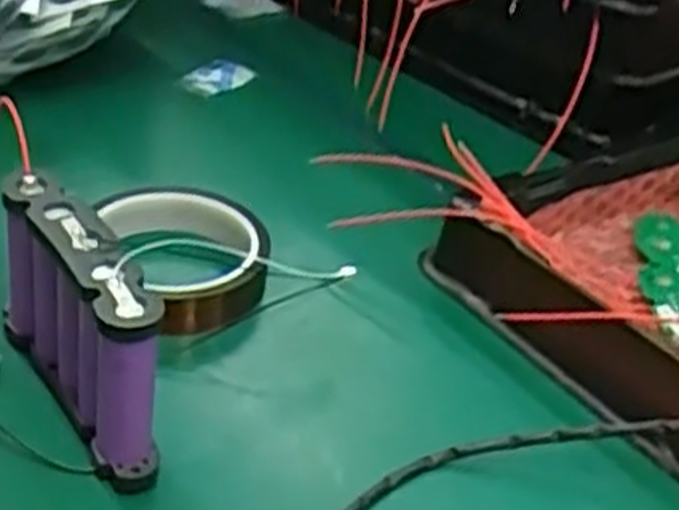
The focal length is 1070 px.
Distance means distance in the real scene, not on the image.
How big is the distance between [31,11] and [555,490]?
0.405 m

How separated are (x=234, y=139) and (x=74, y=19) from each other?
12.8 centimetres

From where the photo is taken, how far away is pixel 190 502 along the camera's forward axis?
40.0 centimetres

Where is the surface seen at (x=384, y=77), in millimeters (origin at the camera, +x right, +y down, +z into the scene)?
(21, -102, 672)

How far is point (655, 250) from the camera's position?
1.859ft

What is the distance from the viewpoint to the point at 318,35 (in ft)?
2.481

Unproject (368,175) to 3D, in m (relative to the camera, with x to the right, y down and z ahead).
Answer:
(0.011, -0.039, 0.573)

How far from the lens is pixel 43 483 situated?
40.0cm

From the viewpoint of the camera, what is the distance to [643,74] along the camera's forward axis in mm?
629

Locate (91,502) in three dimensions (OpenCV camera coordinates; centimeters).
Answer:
(-9.4, 9.4, 39.5)

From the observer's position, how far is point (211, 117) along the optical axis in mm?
705

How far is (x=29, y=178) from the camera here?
0.424 m

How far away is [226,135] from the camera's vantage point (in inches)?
27.81

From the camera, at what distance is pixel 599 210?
588 mm
